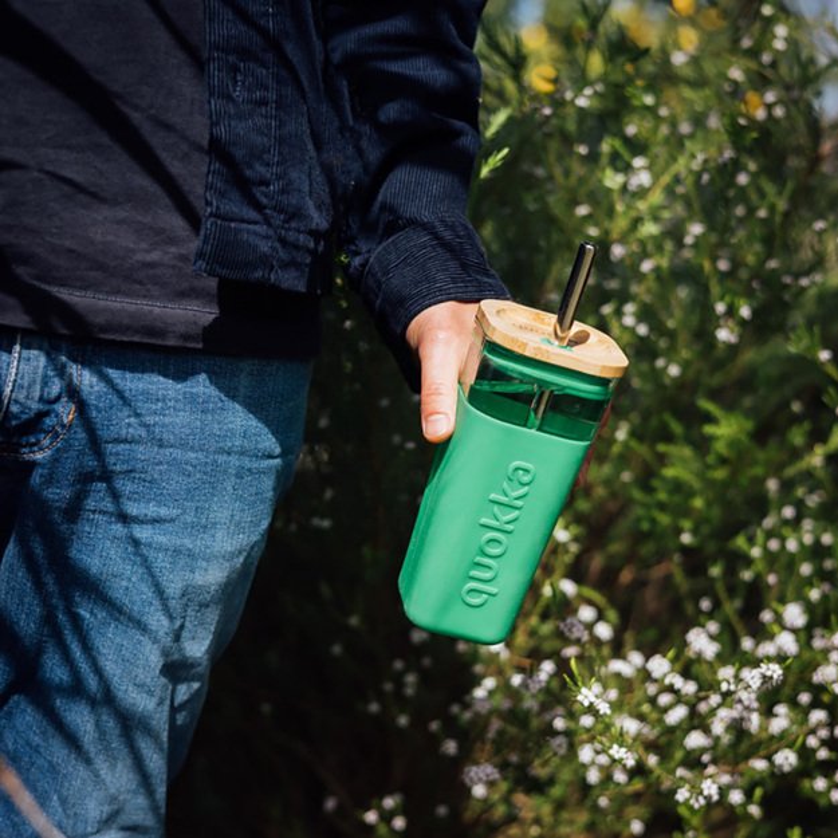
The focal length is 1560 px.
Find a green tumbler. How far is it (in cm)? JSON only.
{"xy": [506, 467], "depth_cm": 80.7}
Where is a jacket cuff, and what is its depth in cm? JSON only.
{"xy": [425, 280], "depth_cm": 88.1}
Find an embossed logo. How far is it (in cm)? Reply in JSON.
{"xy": [498, 532], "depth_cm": 82.7}
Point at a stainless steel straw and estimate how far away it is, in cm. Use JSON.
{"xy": [566, 318], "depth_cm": 79.6}
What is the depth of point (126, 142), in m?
0.834
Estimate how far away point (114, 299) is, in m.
0.842
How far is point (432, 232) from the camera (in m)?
0.900
